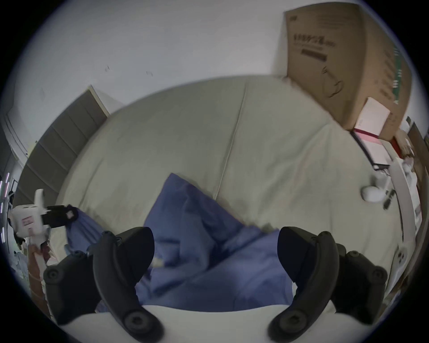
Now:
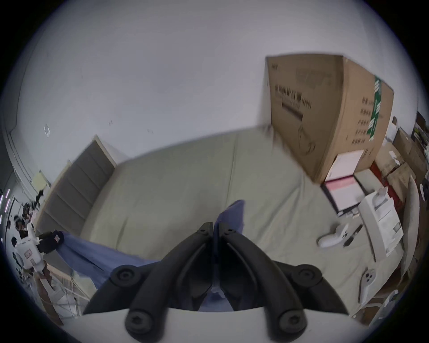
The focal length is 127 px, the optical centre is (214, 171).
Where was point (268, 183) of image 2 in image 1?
[291, 114]
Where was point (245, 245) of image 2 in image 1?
on the gripper
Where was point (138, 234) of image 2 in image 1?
[112, 172]
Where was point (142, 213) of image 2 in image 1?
[123, 148]
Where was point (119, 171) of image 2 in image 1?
[112, 119]
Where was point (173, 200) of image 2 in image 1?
[163, 128]
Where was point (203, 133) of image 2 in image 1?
[210, 75]
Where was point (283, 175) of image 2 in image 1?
[308, 112]
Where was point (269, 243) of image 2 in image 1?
[305, 181]
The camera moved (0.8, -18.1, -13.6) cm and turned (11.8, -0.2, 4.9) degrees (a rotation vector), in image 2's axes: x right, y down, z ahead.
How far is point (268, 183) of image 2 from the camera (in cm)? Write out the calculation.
Same point in image 1: (291, 114)
Lens distortion: too large to triangulate
Depth ≈ 50.3 cm
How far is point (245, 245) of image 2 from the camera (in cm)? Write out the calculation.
Same point in image 1: it moves with the camera, so can't triangulate
Depth ≈ 7.1 cm
